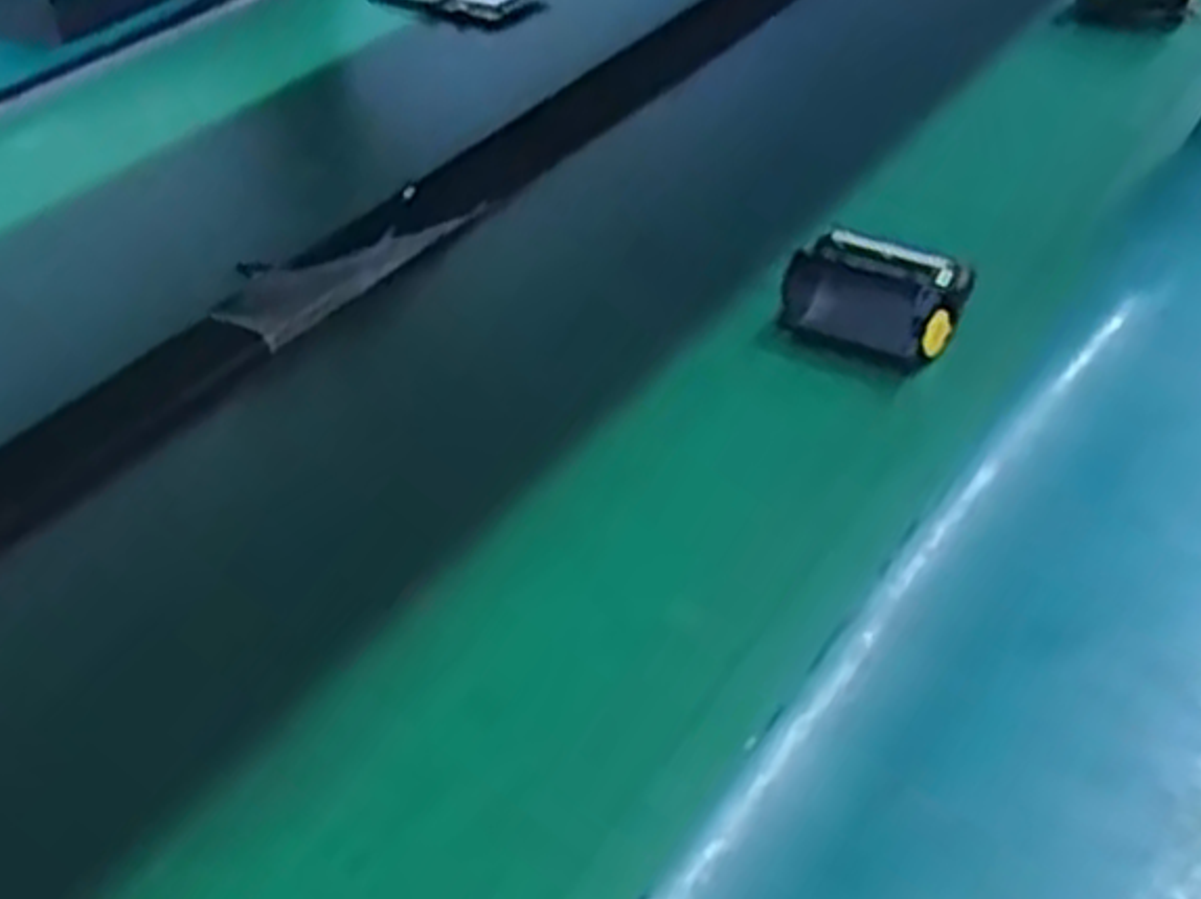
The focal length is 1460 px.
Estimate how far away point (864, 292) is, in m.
0.621
